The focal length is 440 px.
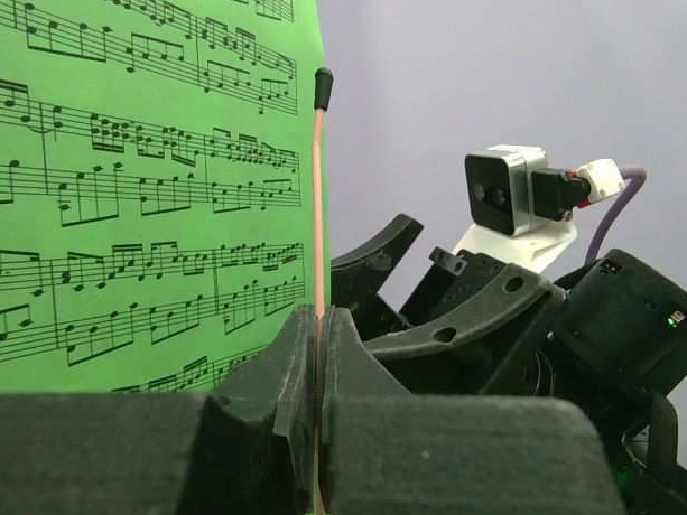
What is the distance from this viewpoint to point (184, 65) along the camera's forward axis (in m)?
0.137

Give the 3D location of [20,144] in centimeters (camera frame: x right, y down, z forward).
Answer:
(-7.7, -2.7, 10.4)

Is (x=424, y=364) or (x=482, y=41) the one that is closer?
(x=424, y=364)

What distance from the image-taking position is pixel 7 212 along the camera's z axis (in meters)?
0.102

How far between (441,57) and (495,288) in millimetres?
471

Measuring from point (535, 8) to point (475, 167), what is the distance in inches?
15.67

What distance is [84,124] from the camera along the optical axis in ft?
0.377

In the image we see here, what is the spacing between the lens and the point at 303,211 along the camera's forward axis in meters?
0.184

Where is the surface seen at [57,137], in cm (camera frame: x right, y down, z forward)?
(-7.2, -3.0, 11.0)

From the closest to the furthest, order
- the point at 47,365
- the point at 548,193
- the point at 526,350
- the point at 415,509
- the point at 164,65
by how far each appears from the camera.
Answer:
1. the point at 415,509
2. the point at 47,365
3. the point at 164,65
4. the point at 526,350
5. the point at 548,193

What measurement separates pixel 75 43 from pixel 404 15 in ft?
1.761

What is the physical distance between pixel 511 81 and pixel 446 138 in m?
0.101

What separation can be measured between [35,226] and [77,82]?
0.128 feet

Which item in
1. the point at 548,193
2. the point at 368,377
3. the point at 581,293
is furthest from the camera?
the point at 581,293

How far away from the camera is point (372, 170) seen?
61.4 cm

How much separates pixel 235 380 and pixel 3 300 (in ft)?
0.206

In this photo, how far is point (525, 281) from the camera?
0.167m

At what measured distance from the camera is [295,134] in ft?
0.584

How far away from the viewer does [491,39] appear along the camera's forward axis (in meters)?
0.537

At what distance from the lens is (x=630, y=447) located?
241mm

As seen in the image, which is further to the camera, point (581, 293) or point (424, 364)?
point (581, 293)

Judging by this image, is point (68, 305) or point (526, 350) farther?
point (526, 350)

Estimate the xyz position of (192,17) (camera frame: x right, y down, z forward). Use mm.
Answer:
(-48, -76, 138)
